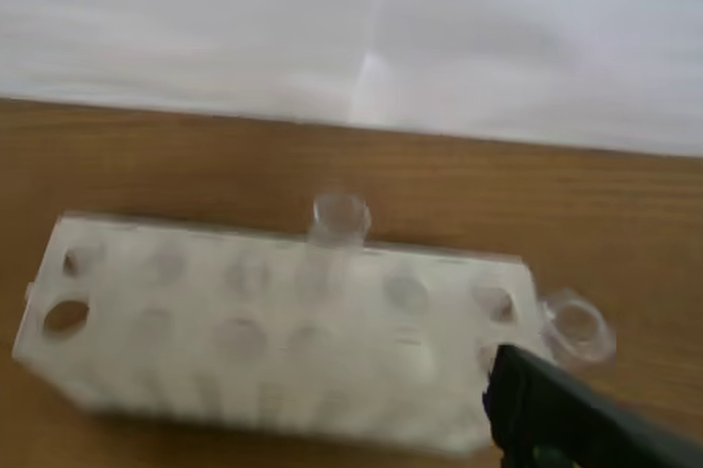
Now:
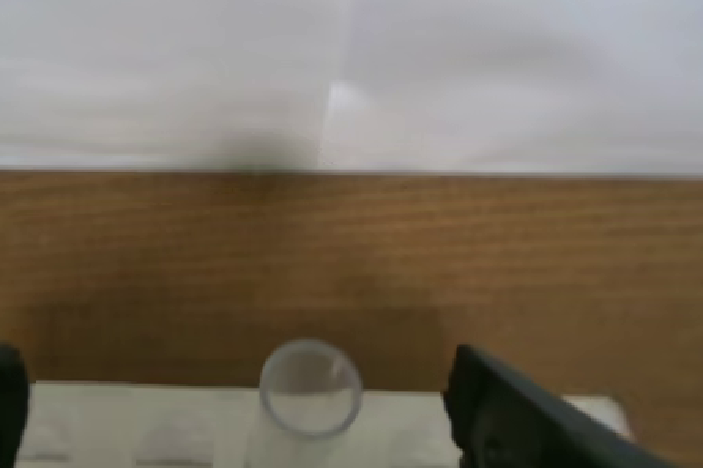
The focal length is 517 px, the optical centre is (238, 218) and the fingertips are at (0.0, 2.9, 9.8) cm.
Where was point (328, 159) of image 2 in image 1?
[357, 116]
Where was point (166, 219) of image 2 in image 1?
[226, 153]
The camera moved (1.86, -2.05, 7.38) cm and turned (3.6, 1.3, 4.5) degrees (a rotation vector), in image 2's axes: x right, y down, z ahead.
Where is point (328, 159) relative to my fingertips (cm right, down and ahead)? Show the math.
In image 1: (357, 116)
Lens distortion: small
Corrected for the turn = (357, 116) rotated by (-3.6, -1.3, -4.5) degrees = (337, 141)
Parallax in y = 141 - 159 = -18 px
Pixels from centre = 141 - 218 = -77 px
Depth = (focal length * move down - pixels from centre * move ahead) / parallax = (517 * (-2.05) - (-77) * 7.38) / (-18) = (-1059.85 - (-568.26)) / (-18) = -491.59 / (-18) = 27.3 cm
Right of the camera = (x - centre x) * depth / focal length = (328 - 238) * 27.3 / 517 = 4.8 cm
Down from the camera = (y - centre y) * depth / focal length = (159 - 218) * 27.3 / 517 = -3.1 cm
Offset = (right, down, depth) - fingertips = (4.8, -3.1, 27.3) - (0.0, 2.9, 9.8) = (4.8, -6.0, 17.5) cm
Between the fingers? no
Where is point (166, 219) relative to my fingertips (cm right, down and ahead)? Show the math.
In image 1: (226, 153)
Lens distortion: small
Corrected for the turn = (226, 153) rotated by (-3.6, -1.3, -4.5) degrees = (211, 187)
Parallax in x = 211 - 166 = 45 px
Pixels from centre = 211 - 238 = -27 px
Depth = (focal length * move right - pixels from centre * move ahead) / parallax = (517 * 1.86 - (-27) * 7.38) / 45 = (961.62 - (-199.26)) / 45 = 1160.88 / 45 = 25.8 cm
Right of the camera = (x - centre x) * depth / focal length = (166 - 238) * 25.8 / 517 = -3.6 cm
Down from the camera = (y - centre y) * depth / focal length = (219 - 218) * 25.8 / 517 = 0.0 cm
Offset = (right, down, depth) - fingertips = (-3.6, 0.0, 25.8) - (0.0, 2.9, 9.8) = (-3.6, -2.9, 16.0) cm
Between the fingers? no
